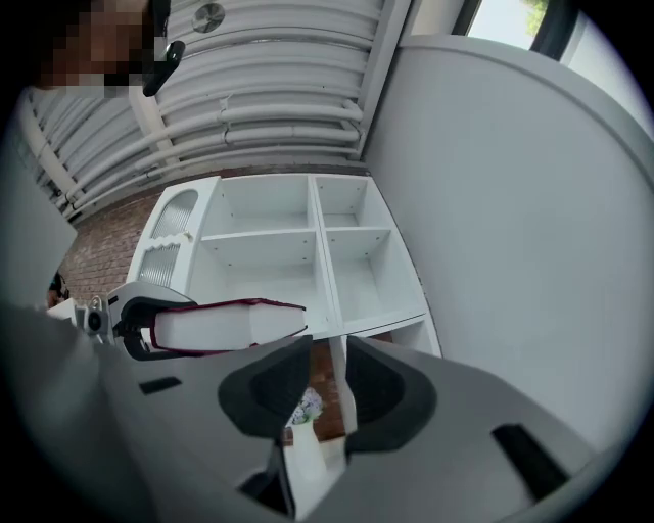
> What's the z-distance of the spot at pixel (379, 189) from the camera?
Roughly 123.0 cm.
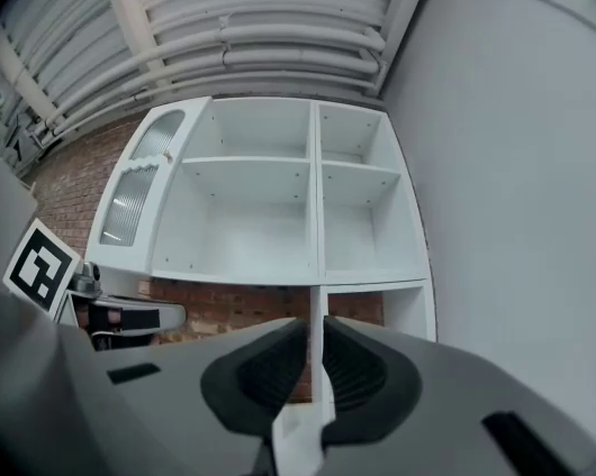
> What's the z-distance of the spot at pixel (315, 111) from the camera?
Roughly 52.7 cm.
